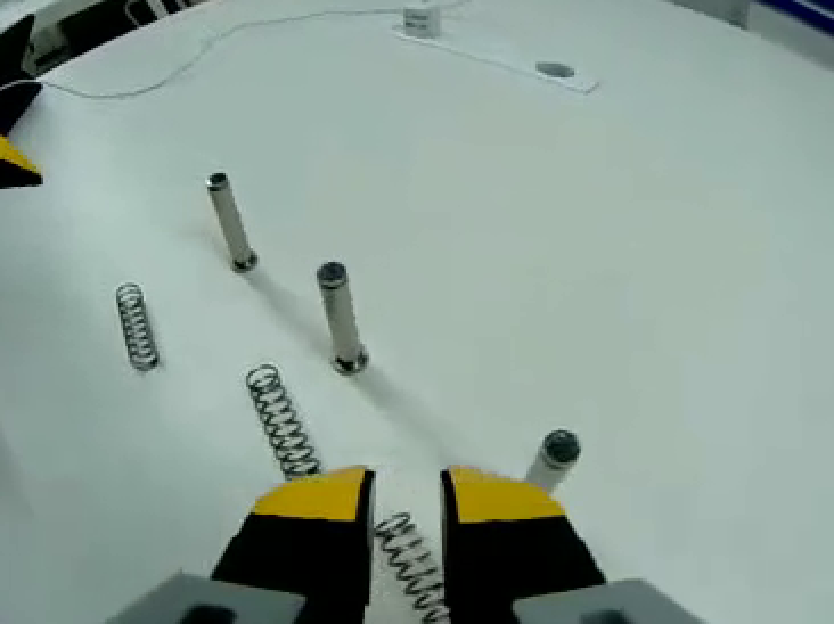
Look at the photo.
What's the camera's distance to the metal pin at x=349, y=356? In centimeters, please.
around 20.3 cm
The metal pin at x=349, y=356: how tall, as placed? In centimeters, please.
around 5.8 cm
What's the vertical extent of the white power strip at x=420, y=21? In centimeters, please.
around 3.4 cm
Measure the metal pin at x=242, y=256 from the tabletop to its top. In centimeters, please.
around 5.8 cm
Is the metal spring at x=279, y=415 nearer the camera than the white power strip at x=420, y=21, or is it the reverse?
the metal spring
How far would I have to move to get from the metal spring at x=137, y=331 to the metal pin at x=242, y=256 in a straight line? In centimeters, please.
around 7.2 cm
